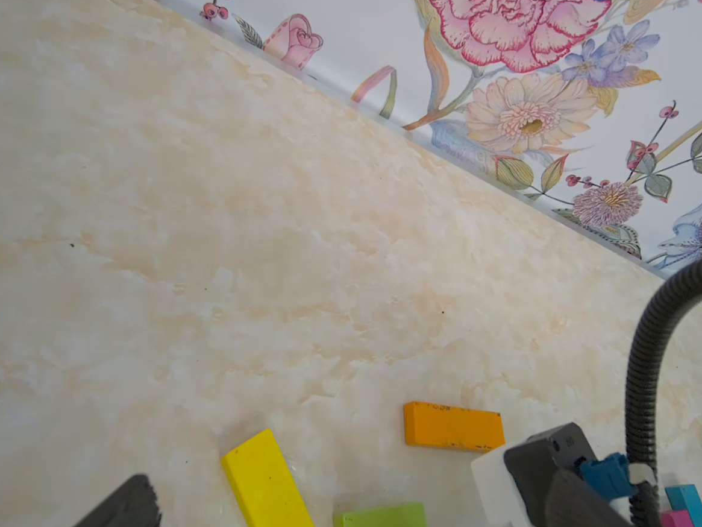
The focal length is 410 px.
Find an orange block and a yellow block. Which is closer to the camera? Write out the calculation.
Orange block: pixel (441, 427), depth: about 30.2 cm
Yellow block: pixel (261, 480), depth: about 23.2 cm
Comparison: 23.2 < 30.2
Closer: yellow block
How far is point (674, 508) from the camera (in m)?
0.399
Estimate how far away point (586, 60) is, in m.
0.406
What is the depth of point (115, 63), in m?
0.323
